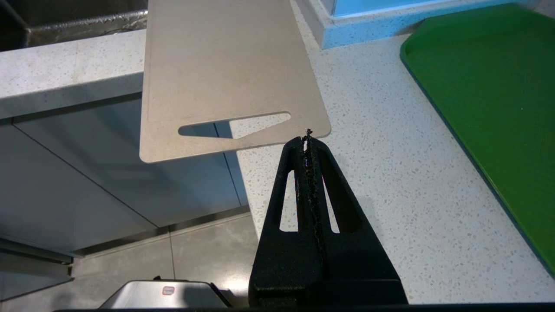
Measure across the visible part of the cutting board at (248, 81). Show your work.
Real span: about 25.5 cm
Opposite edges: (143, 81), (316, 81)
Span in pixels = 316 - 143 = 173 px
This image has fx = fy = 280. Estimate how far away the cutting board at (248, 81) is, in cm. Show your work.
Distance from the camera = focal length * real span / span in pixels = 280 * 25.5 / 173 = 41.3 cm
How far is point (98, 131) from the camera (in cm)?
51.6
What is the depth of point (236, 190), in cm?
94.8
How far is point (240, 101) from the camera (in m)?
0.395
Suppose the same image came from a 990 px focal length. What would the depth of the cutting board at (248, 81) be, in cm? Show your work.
Distance from the camera = focal length * real span / span in pixels = 990 * 25.5 / 173 = 145.9 cm
